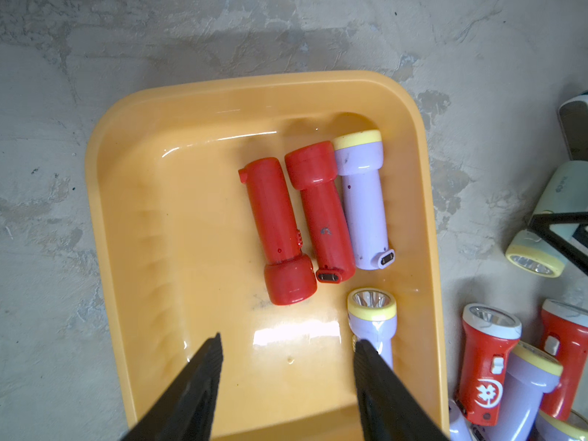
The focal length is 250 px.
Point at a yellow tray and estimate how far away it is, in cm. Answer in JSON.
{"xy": [173, 141], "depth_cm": 22.9}
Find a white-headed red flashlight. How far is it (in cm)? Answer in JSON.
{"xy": [491, 326], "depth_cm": 25.6}
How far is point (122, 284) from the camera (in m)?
0.179
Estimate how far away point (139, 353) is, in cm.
18.7
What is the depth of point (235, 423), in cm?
25.5
